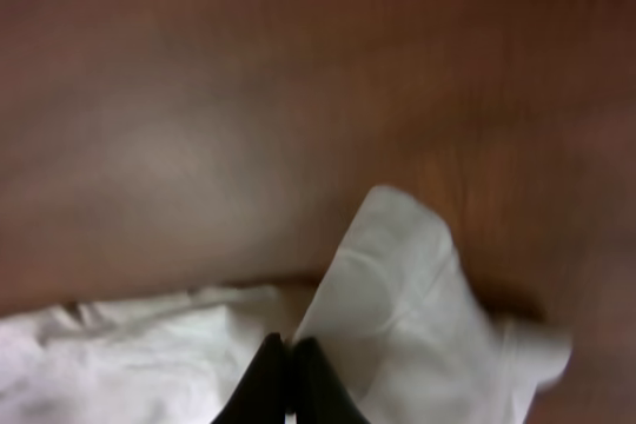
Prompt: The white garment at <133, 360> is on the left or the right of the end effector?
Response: left

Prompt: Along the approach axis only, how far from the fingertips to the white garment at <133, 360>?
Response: 12.0 centimetres

